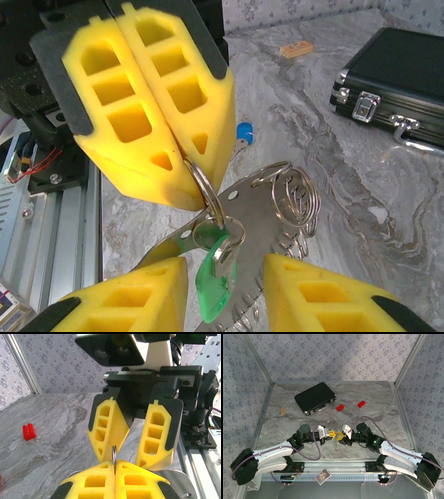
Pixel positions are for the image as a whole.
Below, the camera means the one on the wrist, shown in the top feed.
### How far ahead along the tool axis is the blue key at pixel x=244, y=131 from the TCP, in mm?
300 millimetres

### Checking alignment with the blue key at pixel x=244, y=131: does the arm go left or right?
Right

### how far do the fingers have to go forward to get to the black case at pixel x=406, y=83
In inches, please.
11.0 inches

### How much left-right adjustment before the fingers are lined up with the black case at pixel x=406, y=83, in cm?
Right by 23.1 centimetres

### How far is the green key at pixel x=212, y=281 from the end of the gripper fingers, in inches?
0.4 inches

